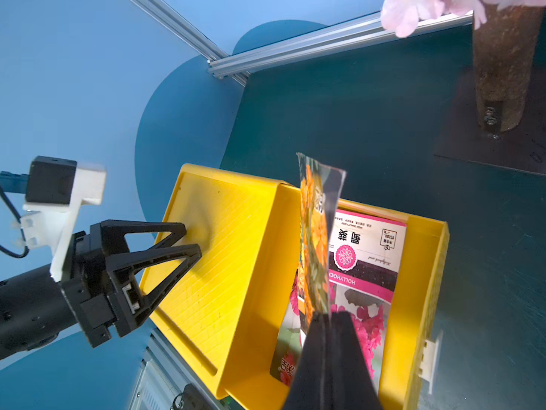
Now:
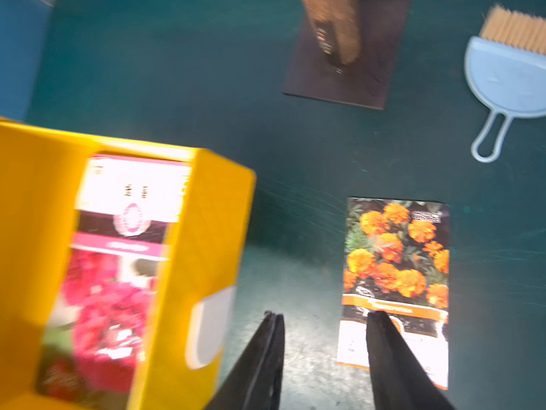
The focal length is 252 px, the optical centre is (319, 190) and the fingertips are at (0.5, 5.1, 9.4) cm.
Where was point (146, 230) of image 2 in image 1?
[354, 267]
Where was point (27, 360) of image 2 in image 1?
[265, 348]
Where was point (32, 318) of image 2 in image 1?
[267, 318]
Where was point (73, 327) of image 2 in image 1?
[300, 331]
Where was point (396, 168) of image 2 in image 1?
out of view
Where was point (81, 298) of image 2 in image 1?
[304, 310]
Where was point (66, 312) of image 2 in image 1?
[294, 319]
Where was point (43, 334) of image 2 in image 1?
[278, 332]
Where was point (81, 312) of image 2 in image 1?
[305, 321]
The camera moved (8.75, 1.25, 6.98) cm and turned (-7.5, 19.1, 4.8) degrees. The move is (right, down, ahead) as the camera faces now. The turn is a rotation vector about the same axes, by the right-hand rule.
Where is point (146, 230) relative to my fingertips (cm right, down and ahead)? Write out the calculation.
Match in image 1: (354, 267)
Lens distortion: small
Without the rotation = (354, 267) rotated by (7.5, -19.1, -4.8) degrees = (274, 233)
Parallax in x = 274 - 146 = 128 px
Pixels from centre = 274 - 319 = -45 px
Depth = (focal length × move right - pixels from centre × move ahead) / parallax = (252 × 8.75 - (-45) × 6.98) / 128 = (2205 - (-314.1)) / 128 = 2519.1 / 128 = 19.7 cm
Right of the camera ≈ -13.6 cm
Down from the camera ≈ 2.9 cm
Offset = (right, down, depth) - fingertips = (-13.6, 2.9, 19.7) - (0.5, 5.1, 9.4) = (-14.1, -2.2, 10.3) cm
Between the fingers? no
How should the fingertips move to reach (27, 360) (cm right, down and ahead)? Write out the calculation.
Match in image 1: (265, 348)
Lens distortion: small
Without the rotation = (265, 348) rotated by (7.5, -19.1, -4.8) degrees = (189, 329)
Parallax in x = 189 - 27 = 162 px
Pixels from centre = 189 - 319 = -130 px
Depth = (focal length × move right - pixels from centre × move ahead) / parallax = (252 × 8.75 - (-130) × 6.98) / 162 = (2205 - (-907.4)) / 162 = 3112.4 / 162 = 19.2 cm
Right of the camera ≈ -22.3 cm
Down from the camera ≈ 12.1 cm
Offset = (right, down, depth) - fingertips = (-22.3, 12.1, 19.2) - (0.5, 5.1, 9.4) = (-22.8, 7.0, 9.8) cm
Between the fingers? no
